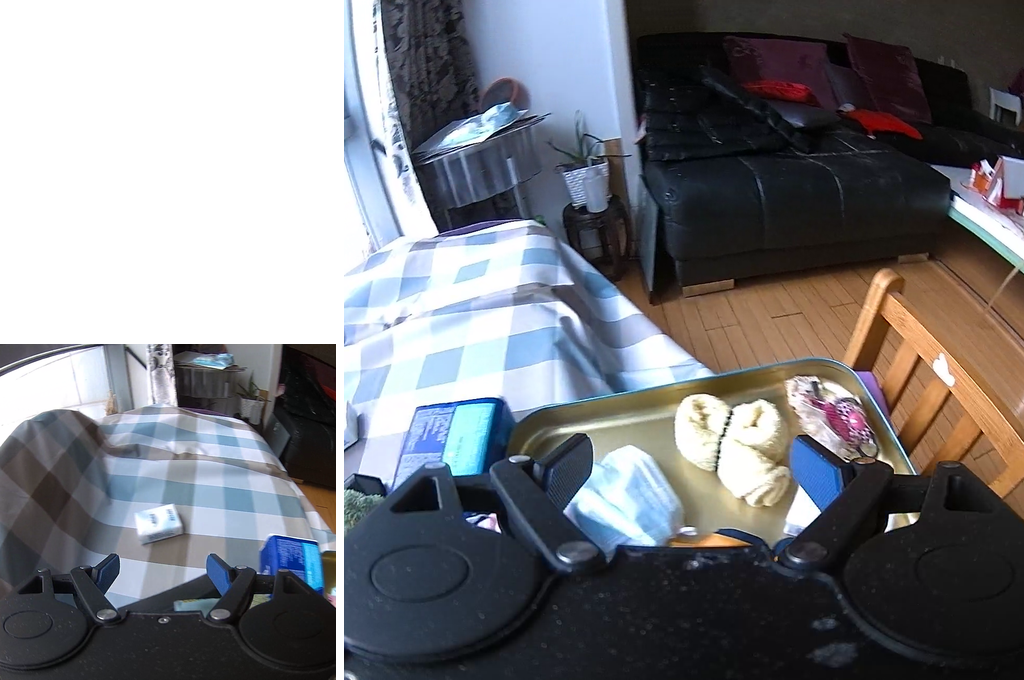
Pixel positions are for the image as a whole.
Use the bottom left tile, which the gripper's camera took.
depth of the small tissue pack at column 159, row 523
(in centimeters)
31.0 centimeters.
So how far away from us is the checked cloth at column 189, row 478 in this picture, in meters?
0.405 meters.
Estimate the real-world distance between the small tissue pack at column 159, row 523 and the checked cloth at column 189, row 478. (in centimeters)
14.2 centimeters.
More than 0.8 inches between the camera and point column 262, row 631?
Yes.
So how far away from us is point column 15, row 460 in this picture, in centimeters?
21.2 centimeters.
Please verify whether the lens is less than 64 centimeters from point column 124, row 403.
No.
